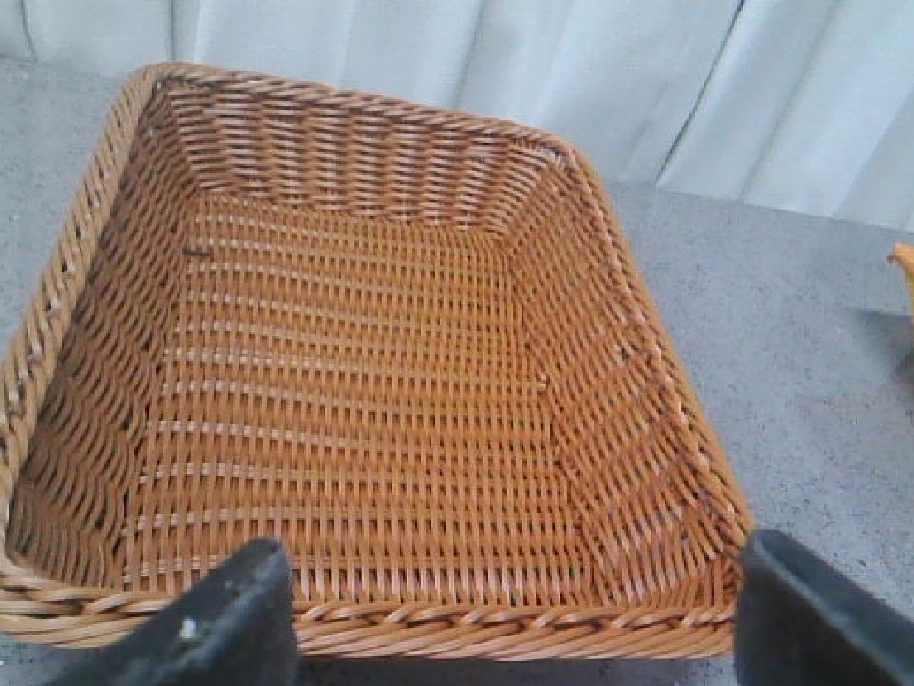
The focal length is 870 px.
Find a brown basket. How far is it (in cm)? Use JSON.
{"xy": [349, 326], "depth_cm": 41.1}
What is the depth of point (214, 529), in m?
0.30
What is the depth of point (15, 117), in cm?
47.5
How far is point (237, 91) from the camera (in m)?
0.43
